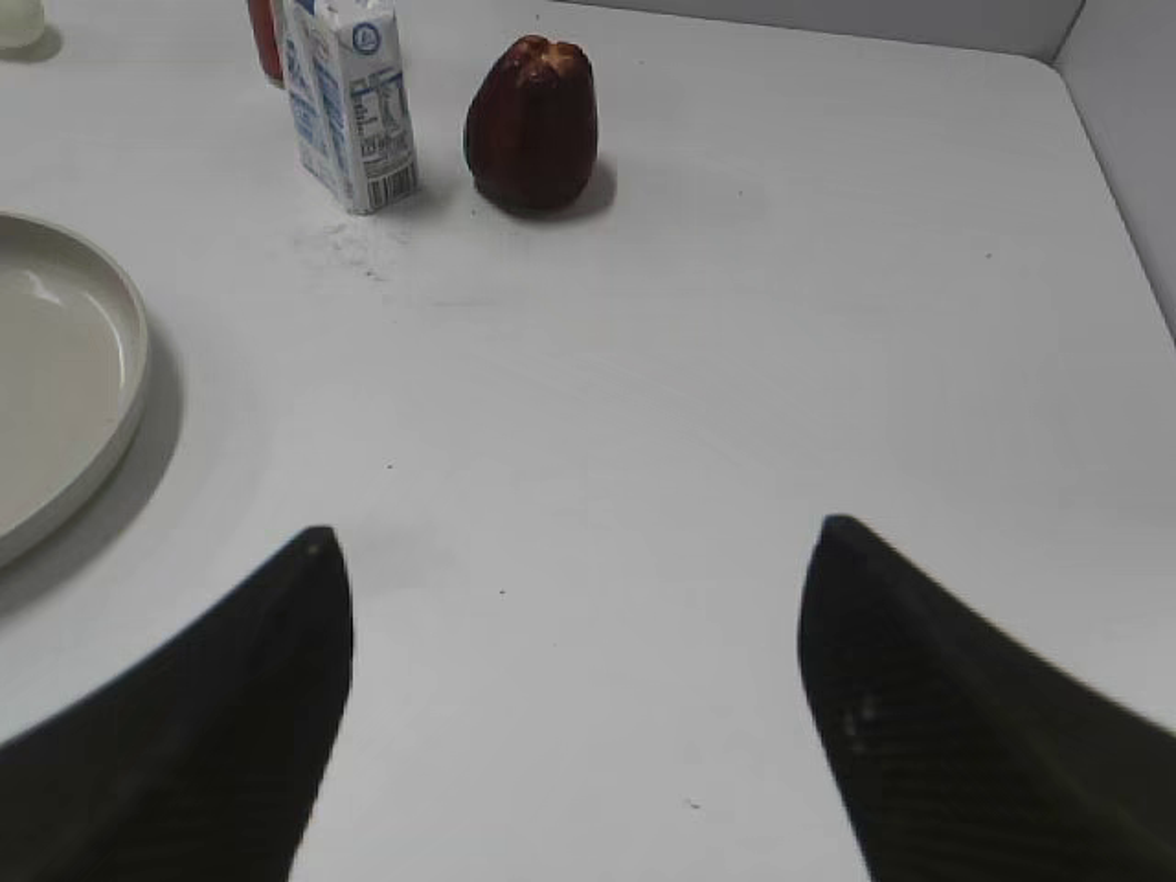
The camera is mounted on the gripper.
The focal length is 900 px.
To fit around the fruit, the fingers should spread 7.1 cm.
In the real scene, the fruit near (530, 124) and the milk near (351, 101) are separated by 8.8 cm, point to point.
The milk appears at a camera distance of 45.0 cm.
